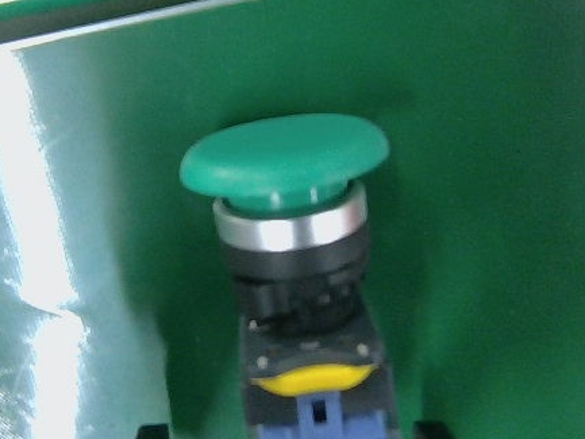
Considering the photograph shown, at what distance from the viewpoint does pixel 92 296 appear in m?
0.142

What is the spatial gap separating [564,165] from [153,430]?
0.365ft

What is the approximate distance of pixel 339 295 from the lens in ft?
0.426

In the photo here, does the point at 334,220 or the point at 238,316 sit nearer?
the point at 334,220

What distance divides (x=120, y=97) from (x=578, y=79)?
9.6 centimetres

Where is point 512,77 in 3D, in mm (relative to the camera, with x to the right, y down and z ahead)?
(46, -30, 136)

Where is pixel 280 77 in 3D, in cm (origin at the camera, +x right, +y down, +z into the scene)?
(-0.3, -3.0, 13.2)

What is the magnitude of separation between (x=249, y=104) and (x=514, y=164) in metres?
0.059

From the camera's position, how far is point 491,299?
149mm

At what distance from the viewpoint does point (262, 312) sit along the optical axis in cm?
13.1

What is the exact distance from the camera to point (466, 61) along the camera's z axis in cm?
13.4

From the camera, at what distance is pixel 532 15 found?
133mm

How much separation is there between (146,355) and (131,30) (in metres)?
0.074

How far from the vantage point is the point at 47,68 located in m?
0.129

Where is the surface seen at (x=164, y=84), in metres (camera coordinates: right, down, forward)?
(-0.027, -0.028, 0.131)

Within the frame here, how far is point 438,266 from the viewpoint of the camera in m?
0.146

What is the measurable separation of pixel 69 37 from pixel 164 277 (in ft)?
0.183

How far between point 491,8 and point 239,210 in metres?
0.065

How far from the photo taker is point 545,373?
155mm

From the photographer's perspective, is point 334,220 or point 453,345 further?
point 453,345
